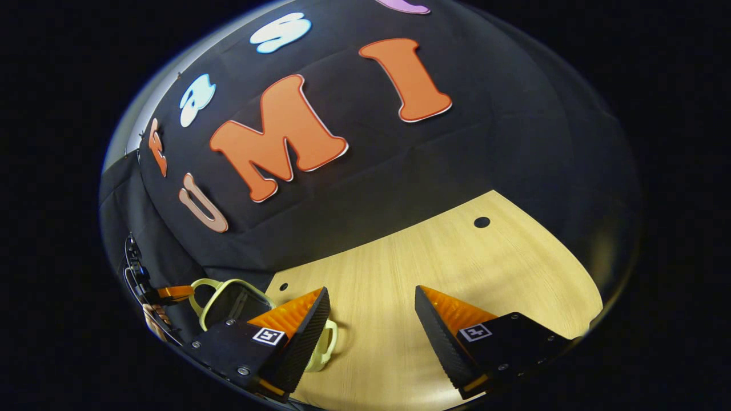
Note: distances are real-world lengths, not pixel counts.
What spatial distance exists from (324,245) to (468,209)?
0.565 metres

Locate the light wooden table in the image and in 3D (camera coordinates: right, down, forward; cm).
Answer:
(457, 268), at (24.6, 17.5, 43.0)

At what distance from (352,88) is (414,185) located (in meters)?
0.370

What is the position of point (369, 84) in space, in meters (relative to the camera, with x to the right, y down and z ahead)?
(0.008, -0.357, 0.356)

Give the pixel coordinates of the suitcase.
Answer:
[228,299]

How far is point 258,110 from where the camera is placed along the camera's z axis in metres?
0.362

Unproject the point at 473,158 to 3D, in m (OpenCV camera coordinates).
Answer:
(0.346, -0.192, 0.503)

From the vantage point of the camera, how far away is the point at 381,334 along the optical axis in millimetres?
358

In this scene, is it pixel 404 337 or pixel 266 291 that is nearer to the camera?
pixel 404 337

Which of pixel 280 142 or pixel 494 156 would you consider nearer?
pixel 280 142

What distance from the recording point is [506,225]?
440 millimetres

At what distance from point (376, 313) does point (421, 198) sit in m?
0.424

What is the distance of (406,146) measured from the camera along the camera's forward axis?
47.3 centimetres

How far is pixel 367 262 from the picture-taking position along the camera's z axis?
628 millimetres

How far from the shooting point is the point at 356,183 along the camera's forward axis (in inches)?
21.04

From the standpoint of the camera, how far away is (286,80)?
0.322m

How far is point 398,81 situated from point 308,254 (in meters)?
0.759

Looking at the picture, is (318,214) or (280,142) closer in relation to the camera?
(280,142)

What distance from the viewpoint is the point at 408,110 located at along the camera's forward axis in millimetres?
405
